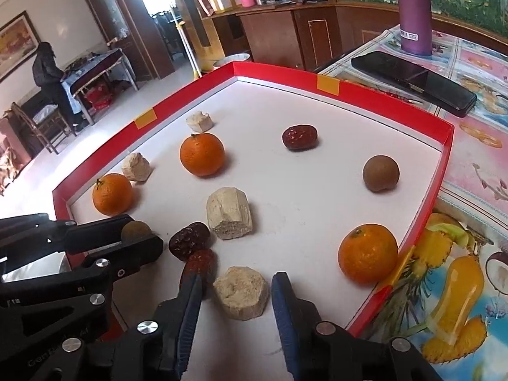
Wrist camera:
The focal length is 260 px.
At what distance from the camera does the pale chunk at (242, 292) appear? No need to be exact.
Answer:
12 centimetres
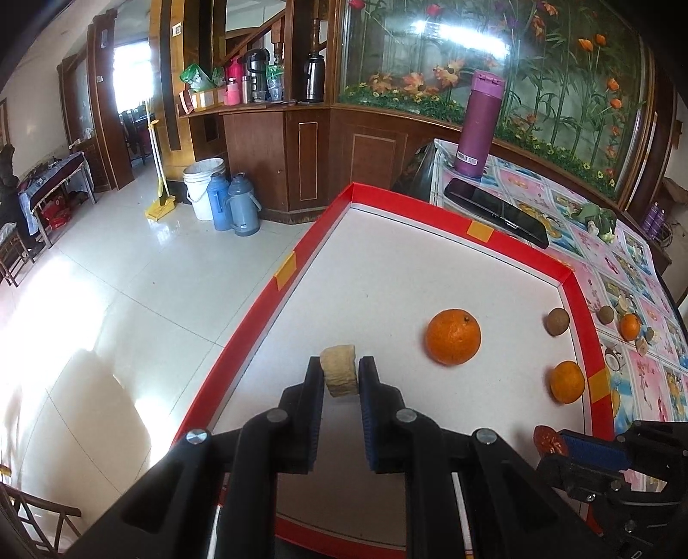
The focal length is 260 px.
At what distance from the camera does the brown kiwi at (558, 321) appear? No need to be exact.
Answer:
17 centimetres
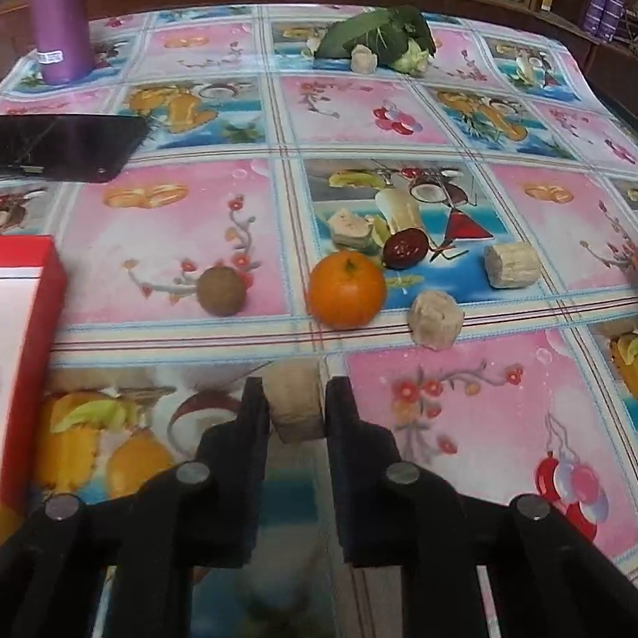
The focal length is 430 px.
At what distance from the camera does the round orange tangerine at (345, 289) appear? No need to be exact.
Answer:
18 centimetres
